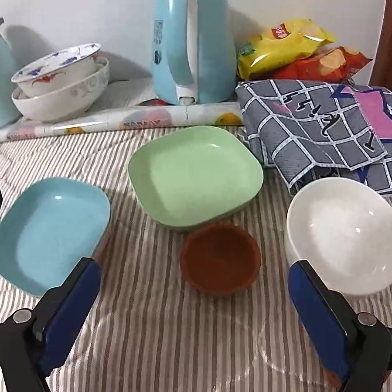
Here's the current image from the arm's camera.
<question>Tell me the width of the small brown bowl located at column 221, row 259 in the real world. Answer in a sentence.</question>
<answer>In reality, the small brown bowl located at column 221, row 259 is 7.3 cm wide.</answer>
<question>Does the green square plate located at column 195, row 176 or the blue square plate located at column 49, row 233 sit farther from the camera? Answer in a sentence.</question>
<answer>Looking at the green square plate located at column 195, row 176 and the blue square plate located at column 49, row 233, the one further back is the green square plate.</answer>
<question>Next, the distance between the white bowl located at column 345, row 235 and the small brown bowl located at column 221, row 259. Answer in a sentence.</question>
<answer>The direct distance between the white bowl located at column 345, row 235 and the small brown bowl located at column 221, row 259 works out to 12.8 cm.</answer>
